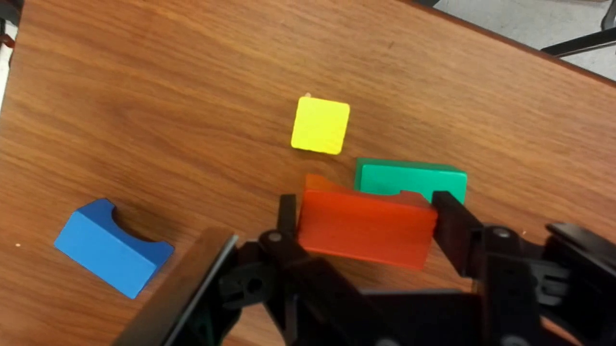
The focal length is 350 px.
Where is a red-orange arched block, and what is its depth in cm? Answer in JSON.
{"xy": [356, 225], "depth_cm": 15.8}
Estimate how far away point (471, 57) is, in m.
0.221
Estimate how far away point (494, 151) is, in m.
0.229
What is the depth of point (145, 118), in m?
0.230
